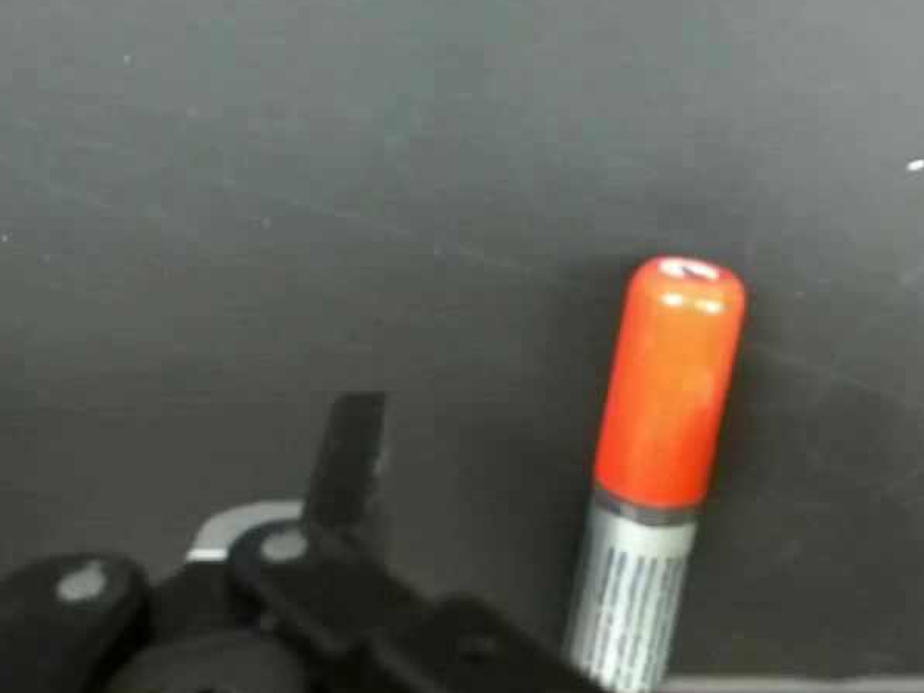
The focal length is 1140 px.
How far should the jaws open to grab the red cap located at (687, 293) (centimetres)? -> 2 centimetres
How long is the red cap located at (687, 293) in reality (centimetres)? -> 4 centimetres
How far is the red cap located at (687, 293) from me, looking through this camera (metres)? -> 0.17 metres
